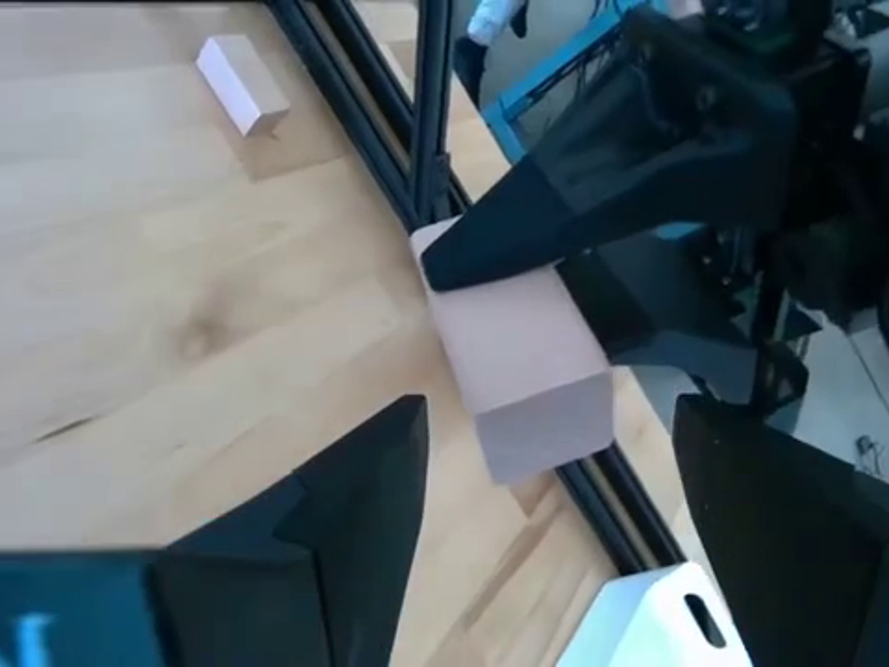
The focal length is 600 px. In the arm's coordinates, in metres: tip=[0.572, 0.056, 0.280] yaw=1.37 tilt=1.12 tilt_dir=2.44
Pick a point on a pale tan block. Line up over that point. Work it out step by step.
Pale tan block: at (526, 360)
Going straight down, the gripper lands at: (484, 455)
Error right in the image ≈ 0.002 m
Error up in the image ≈ 0.019 m
Image right, in the arm's axes = (cos(yaw), sin(yaw)) = (cos(1.37), sin(1.37)) = (0.199, 0.980)
Image up, in the arm's axes = (-sin(yaw), cos(yaw)) = (-0.980, 0.199)
Move = error right × image right + error up × image up = 0.002 × (0.199, 0.980) + 0.019 × (-0.980, 0.199) = (-0.018, 0.006) m
Goal = tip + move = (0.572, 0.056) + (-0.018, 0.006) = (0.554, 0.062) m
Length of the move = √((-0.018)² + 0.006²) = 0.019 m
Lined up before the move (within 0.02 m)? 0.019 < 0.02, so yes
